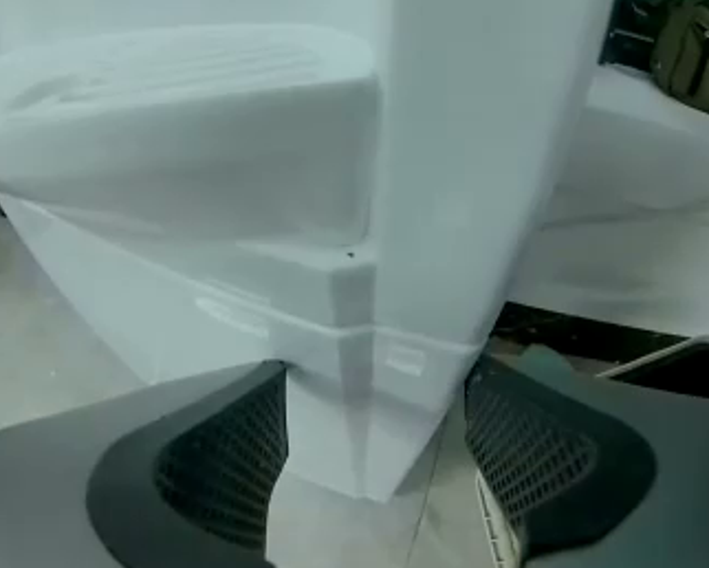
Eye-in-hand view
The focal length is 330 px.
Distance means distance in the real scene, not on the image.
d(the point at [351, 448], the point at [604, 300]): 418 mm
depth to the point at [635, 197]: 284 mm
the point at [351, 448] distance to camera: 150 mm
